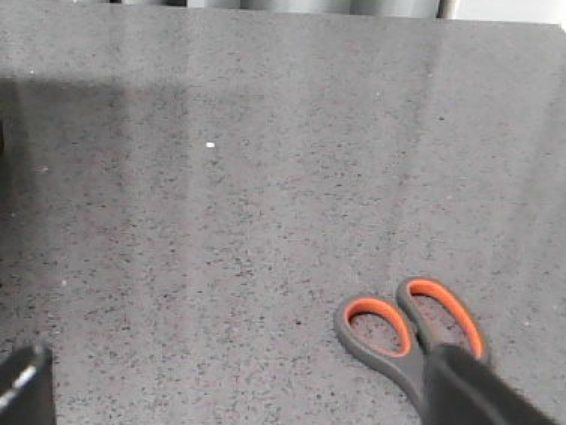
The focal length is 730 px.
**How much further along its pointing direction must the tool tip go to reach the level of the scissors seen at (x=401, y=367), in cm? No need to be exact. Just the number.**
22

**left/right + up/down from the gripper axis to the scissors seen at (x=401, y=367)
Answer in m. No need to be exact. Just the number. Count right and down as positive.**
+0.08, +0.14

